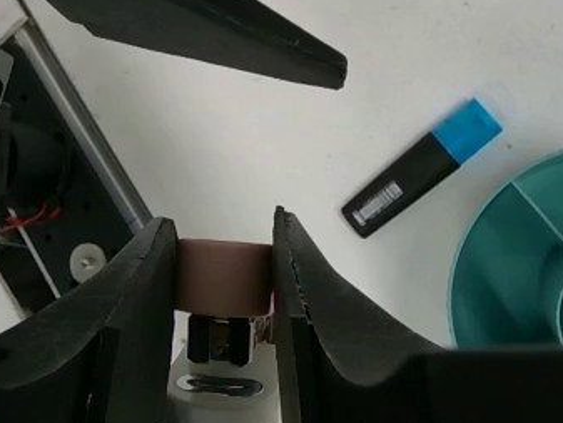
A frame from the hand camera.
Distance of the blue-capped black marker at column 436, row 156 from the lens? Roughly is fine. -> 39 centimeters or so.
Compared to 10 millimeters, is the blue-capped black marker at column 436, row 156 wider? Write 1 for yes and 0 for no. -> 1
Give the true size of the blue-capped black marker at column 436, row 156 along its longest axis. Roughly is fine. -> It comes to about 10 centimeters.
